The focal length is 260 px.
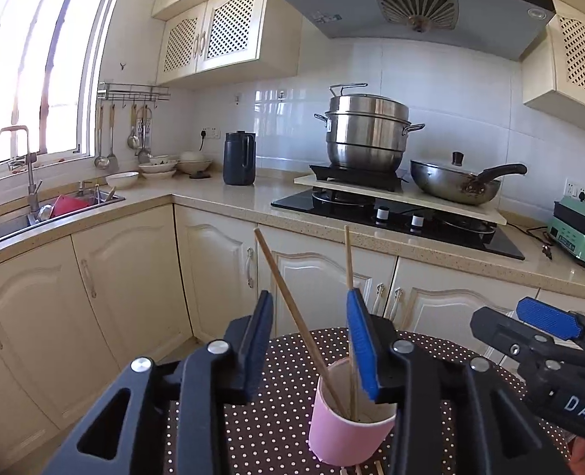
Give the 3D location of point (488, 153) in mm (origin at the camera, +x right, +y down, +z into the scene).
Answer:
(822, -351, 832)

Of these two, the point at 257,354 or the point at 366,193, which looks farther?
the point at 366,193

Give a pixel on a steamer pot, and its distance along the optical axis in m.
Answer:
(364, 134), 0.728 m

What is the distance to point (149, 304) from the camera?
0.91 metres

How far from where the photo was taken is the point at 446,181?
2.069 feet

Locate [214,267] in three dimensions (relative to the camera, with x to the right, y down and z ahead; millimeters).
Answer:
(-291, 111, 939)

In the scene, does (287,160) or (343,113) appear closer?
(343,113)

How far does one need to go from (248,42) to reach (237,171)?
575mm

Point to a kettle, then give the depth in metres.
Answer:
(238, 158), 1.053 metres

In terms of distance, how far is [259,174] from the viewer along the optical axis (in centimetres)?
133.8

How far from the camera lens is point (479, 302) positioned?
52.0 centimetres

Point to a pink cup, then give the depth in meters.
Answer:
(349, 427), 0.162 meters

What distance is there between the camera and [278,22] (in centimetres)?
86.9

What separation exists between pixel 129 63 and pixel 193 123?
621 millimetres

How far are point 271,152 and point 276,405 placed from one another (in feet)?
4.16

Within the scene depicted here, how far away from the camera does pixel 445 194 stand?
25.84 inches

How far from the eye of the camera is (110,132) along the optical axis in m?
1.05

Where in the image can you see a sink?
[41,218]

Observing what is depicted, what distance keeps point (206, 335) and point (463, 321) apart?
1.07m

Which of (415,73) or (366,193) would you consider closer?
(366,193)

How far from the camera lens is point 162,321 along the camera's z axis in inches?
39.00

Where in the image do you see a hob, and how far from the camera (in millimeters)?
(390, 215), 726 millimeters

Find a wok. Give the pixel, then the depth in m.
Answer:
(455,185), 0.614 m
